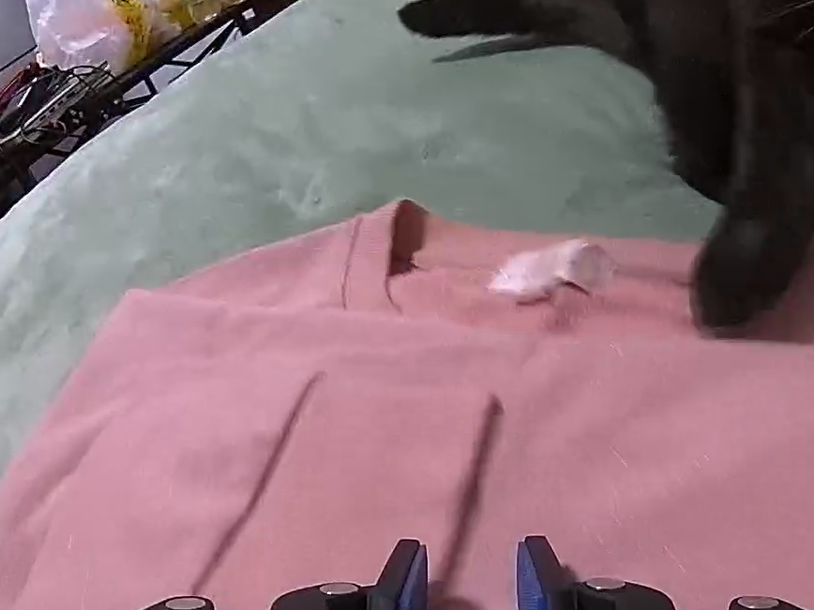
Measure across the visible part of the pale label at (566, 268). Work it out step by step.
Real size ≈ 4.3 cm
Edge pixels: (492, 279), (610, 262)
Size in pixels = √((610 - 492)² + (279 - 262)²) = 119 px
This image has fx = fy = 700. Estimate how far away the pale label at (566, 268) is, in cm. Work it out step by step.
Distance from the camera = focal length × real size / size in pixels = 700 × 4.3 / 119 = 25.3 cm
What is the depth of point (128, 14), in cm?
102.1
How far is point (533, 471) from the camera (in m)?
0.19
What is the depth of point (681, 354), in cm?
20.1
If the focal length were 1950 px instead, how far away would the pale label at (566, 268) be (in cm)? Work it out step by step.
Distance from the camera = focal length × real size / size in pixels = 1950 × 4.3 / 119 = 70.5 cm
